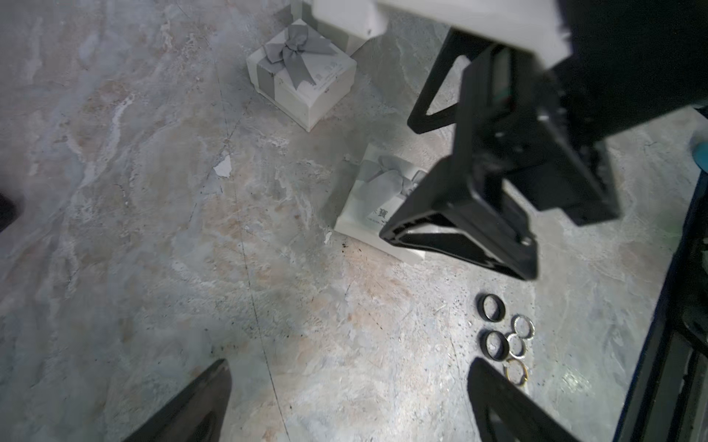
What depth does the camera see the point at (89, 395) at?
about 16.5 centimeters
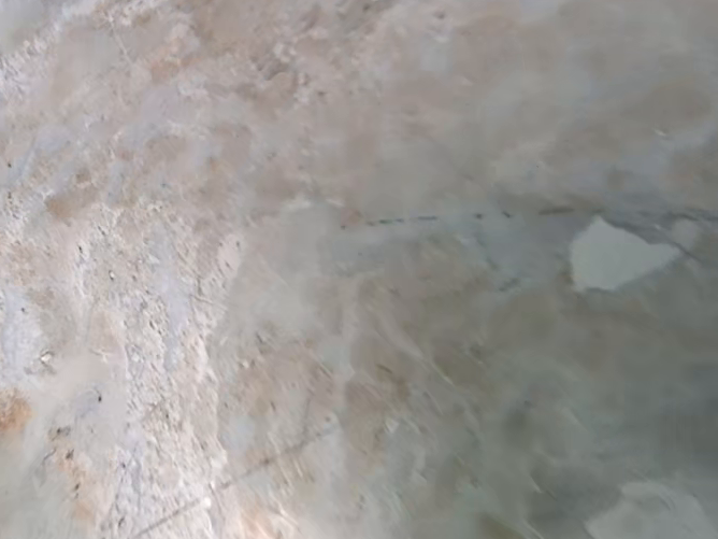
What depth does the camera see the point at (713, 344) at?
about 17.3 centimeters
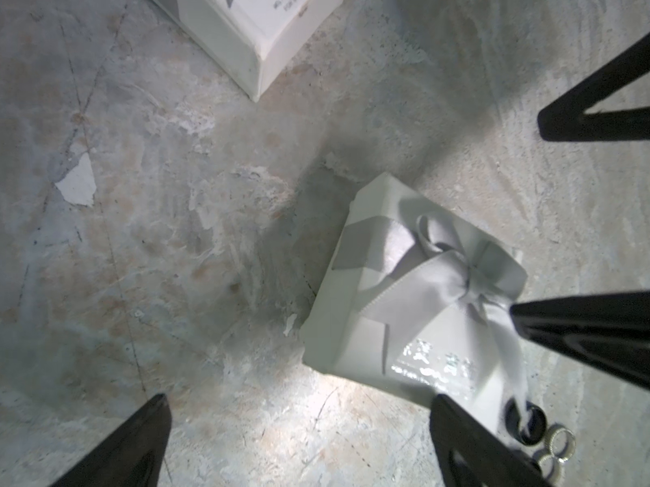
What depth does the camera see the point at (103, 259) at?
about 11.3 centimeters
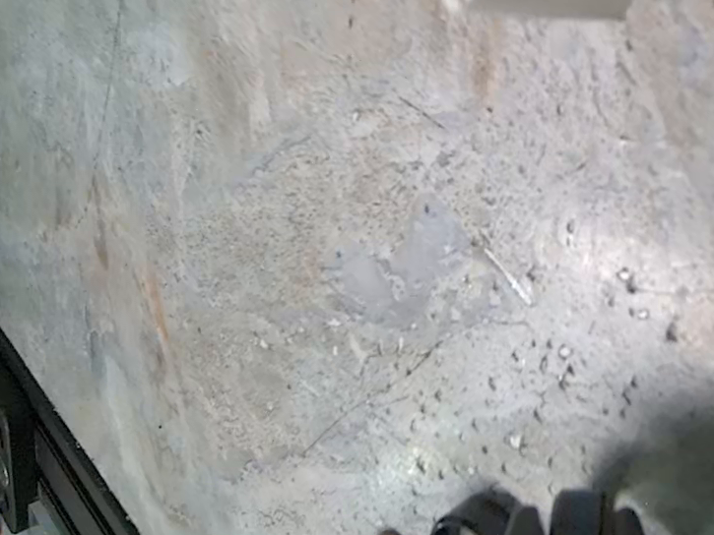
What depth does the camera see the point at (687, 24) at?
about 7.8 centimeters
